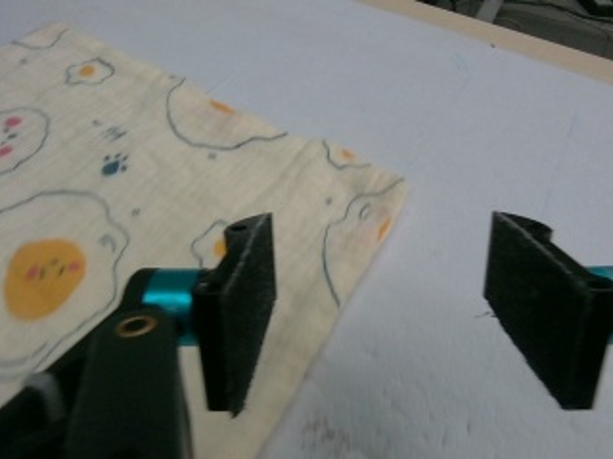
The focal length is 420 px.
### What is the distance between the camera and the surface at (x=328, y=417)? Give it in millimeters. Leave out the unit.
148

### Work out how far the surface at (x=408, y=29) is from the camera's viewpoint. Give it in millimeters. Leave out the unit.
309

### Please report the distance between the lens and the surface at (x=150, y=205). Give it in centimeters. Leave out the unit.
20.8

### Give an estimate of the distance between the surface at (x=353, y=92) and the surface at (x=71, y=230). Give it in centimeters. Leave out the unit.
17.5

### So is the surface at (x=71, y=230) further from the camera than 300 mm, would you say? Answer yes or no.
no

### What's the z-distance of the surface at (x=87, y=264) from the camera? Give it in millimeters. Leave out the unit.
189

